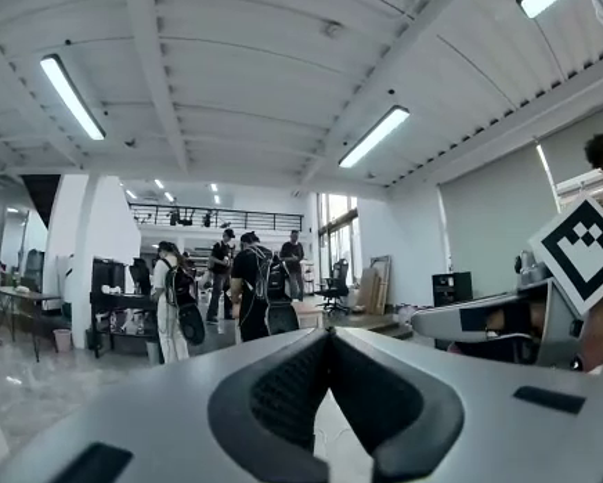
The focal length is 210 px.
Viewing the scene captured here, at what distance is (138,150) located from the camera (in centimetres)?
270.0

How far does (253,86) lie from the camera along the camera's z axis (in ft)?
5.856

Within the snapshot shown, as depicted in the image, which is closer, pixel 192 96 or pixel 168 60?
pixel 168 60

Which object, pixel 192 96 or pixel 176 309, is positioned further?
pixel 176 309

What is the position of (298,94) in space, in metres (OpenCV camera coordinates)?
(-0.070, -1.522, 1.890)

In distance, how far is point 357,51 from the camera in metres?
1.345

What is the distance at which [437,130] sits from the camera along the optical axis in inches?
86.68

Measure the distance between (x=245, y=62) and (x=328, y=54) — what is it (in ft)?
2.459

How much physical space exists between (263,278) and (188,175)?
2426 millimetres

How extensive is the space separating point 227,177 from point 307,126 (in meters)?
1.672

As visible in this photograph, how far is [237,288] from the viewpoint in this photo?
1.936 metres

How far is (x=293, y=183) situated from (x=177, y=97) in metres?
2.225

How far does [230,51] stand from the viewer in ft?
4.533

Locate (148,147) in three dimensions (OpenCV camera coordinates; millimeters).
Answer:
(-2347, -1368, 2667)

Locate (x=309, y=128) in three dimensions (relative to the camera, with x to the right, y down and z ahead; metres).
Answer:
(0.071, -1.422, 2.403)

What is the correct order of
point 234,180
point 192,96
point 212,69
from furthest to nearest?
point 234,180 > point 192,96 > point 212,69

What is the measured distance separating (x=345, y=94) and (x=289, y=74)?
61.4 cm

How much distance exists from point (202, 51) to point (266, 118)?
1026mm

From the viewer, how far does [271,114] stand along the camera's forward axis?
85.92 inches

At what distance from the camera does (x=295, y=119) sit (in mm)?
2275

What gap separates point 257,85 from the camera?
5.794ft

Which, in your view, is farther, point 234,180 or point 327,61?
point 234,180

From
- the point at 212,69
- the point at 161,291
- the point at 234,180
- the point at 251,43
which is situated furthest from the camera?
the point at 234,180
